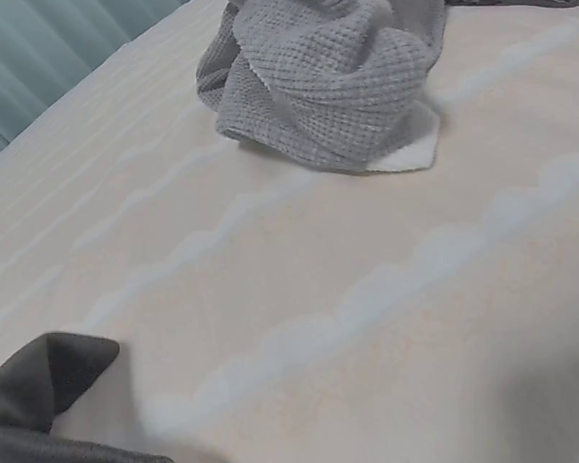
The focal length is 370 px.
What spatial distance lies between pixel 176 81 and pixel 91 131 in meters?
0.13

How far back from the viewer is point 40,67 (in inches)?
41.96

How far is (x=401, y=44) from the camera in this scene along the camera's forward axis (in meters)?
0.14

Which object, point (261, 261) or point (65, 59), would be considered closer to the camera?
point (261, 261)

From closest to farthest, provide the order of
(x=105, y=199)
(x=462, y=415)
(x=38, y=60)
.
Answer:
(x=462, y=415)
(x=105, y=199)
(x=38, y=60)

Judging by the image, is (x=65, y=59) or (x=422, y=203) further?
(x=65, y=59)

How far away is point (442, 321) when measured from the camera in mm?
107

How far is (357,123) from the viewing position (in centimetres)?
14.2

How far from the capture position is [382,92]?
0.13 meters

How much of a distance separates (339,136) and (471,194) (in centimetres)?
5.2

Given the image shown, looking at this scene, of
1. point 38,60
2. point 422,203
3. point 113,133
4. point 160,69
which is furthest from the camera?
point 38,60

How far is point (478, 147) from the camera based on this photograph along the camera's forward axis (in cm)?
15.1

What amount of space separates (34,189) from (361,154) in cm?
40.0

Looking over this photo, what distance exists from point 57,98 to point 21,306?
123.2 centimetres

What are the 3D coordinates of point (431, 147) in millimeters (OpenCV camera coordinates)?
(57, -35, 155)

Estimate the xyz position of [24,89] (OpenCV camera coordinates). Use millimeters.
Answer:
(-862, -545, 1076)

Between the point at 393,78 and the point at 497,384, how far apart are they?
101 millimetres

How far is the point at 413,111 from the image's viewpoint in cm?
15.7

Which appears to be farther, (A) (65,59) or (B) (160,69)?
(A) (65,59)

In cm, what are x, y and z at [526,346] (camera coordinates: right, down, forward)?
(6.5, 2.7, 9.4)

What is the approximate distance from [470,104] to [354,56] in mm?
69

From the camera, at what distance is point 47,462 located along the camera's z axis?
92 millimetres

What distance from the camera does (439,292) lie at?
0.11 m
